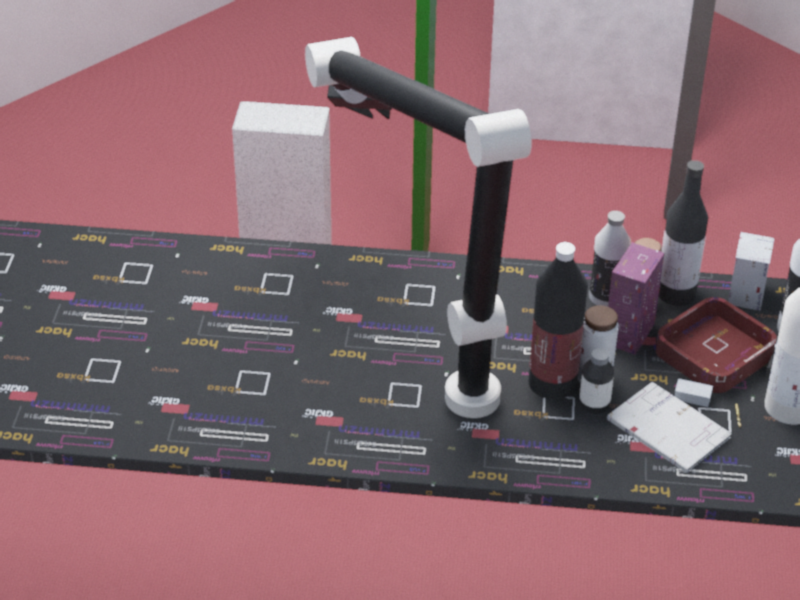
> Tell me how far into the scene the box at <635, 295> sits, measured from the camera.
306cm
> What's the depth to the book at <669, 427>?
299cm
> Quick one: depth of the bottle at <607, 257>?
317cm
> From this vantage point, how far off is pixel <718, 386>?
306cm
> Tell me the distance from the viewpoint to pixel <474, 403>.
300cm
